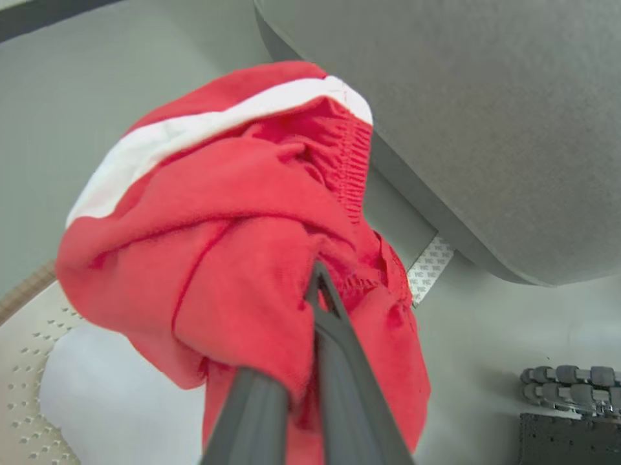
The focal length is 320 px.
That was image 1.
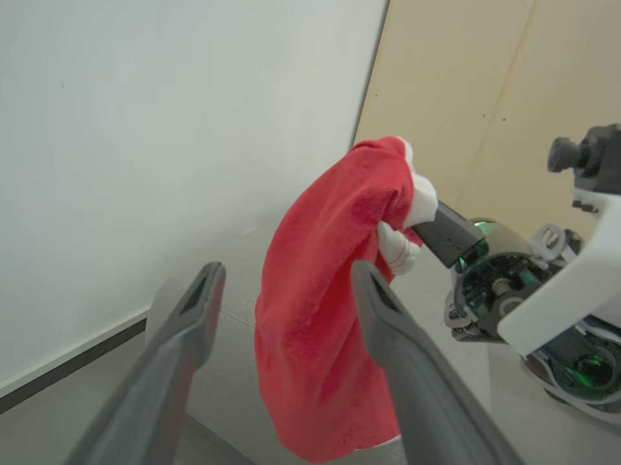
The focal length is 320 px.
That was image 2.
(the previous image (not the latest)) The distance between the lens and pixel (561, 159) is 287 millimetres.
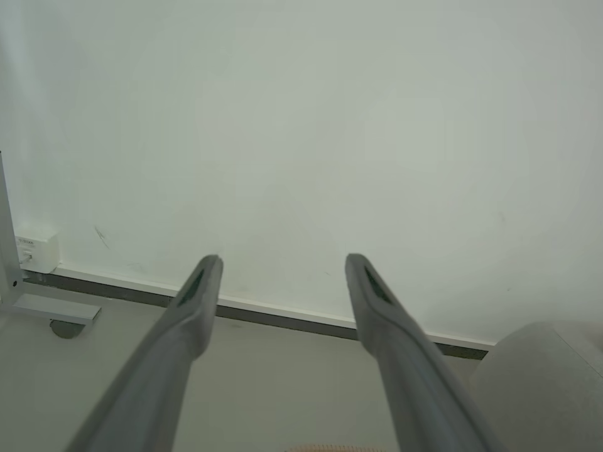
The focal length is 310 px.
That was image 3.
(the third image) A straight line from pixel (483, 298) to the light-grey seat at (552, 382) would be 348 millimetres long.
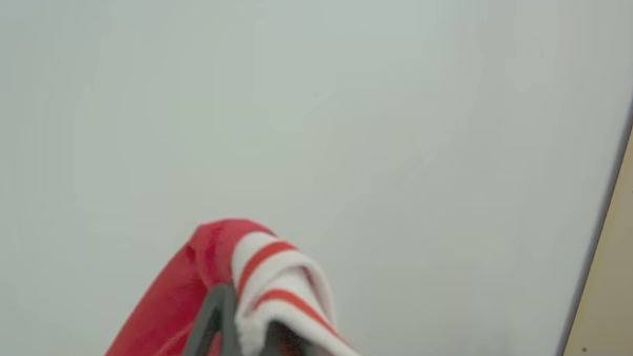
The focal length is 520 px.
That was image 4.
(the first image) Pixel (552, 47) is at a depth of 257 millimetres.
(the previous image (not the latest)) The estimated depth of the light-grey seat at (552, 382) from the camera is 512 millimetres.
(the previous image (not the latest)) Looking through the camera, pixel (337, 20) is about 551 millimetres away.
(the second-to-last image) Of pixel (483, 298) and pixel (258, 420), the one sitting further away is pixel (483, 298).
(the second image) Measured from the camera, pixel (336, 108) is 1436 millimetres away.
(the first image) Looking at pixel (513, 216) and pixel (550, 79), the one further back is pixel (513, 216).
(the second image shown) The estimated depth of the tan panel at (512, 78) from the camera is 1306 millimetres.
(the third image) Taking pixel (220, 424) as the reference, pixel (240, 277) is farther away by 206 millimetres.
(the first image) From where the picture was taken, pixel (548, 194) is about 308 millimetres away.
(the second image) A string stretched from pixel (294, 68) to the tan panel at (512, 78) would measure 890 millimetres.
